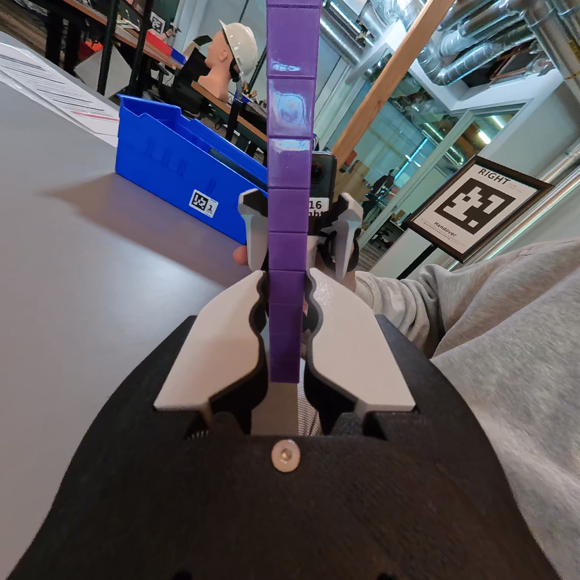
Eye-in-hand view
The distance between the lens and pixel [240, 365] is 3 inches.
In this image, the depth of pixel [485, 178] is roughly 31 inches.
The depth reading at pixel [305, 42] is 4 inches.
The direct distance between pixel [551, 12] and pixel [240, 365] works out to 124 inches.
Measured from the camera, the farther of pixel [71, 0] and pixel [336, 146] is pixel [336, 146].
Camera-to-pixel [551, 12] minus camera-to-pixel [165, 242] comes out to 55 inches.
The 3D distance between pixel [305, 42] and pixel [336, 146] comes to 117 inches.
